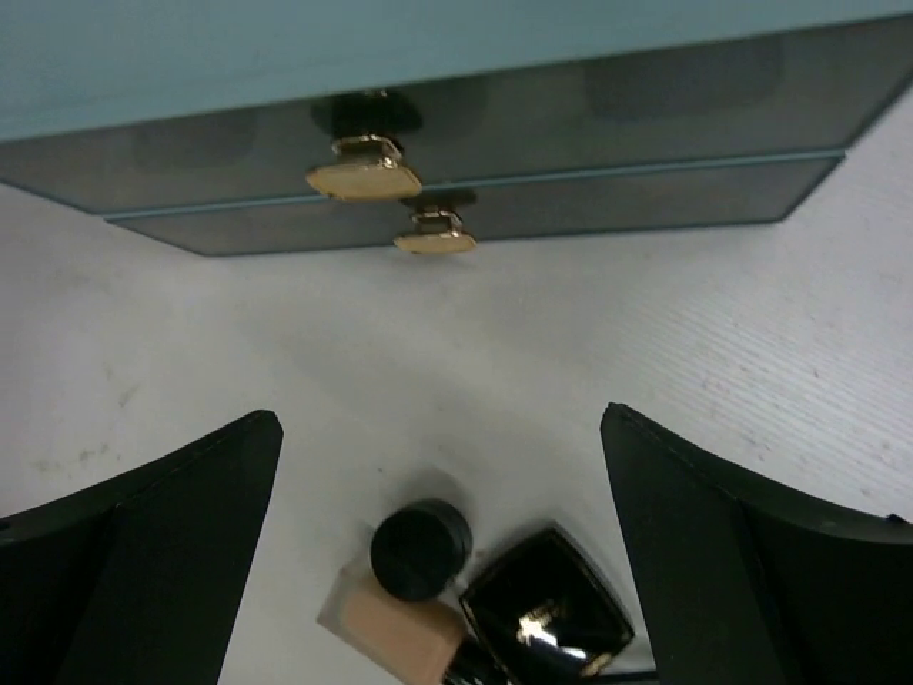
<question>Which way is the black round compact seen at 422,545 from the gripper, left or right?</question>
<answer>For the black round compact seen at 422,545, it's left.</answer>
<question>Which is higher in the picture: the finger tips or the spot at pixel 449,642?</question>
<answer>In the picture, the finger tips appear higher than the spot at pixel 449,642.</answer>
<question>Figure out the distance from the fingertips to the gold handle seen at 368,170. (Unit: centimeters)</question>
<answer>Around 9.1 cm, I'd say.</answer>
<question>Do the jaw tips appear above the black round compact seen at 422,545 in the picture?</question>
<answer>Yes.</answer>
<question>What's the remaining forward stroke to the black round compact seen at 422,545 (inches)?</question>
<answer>Roughly 0.8 in.</answer>
